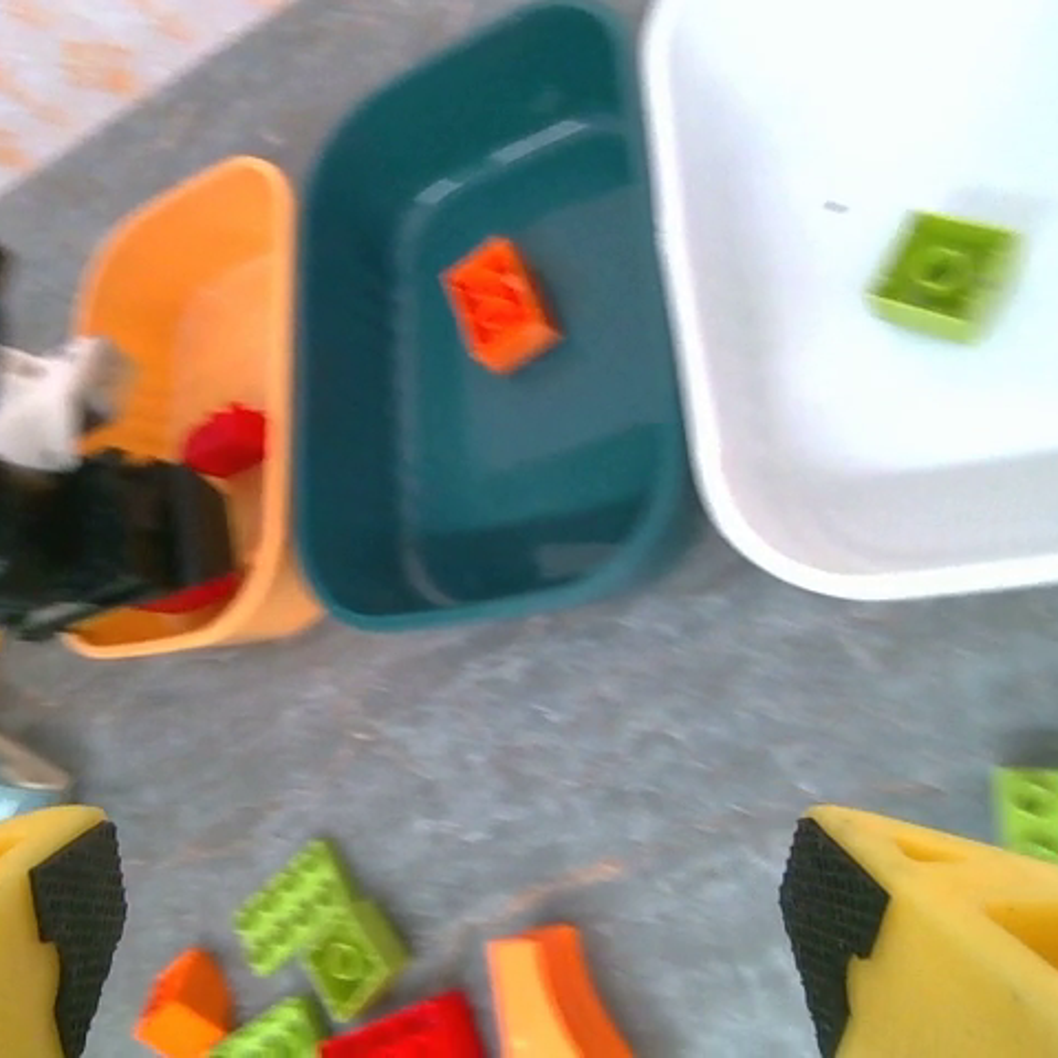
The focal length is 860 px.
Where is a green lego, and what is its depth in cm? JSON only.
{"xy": [940, 285], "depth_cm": 26.8}
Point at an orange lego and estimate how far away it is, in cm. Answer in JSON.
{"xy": [554, 1015], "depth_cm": 28.4}
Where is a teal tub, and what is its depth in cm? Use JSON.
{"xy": [466, 494], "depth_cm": 38.4}
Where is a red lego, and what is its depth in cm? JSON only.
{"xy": [435, 1026], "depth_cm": 31.9}
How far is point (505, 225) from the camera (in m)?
0.404
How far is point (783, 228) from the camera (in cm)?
32.3
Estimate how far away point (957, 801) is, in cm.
25.9
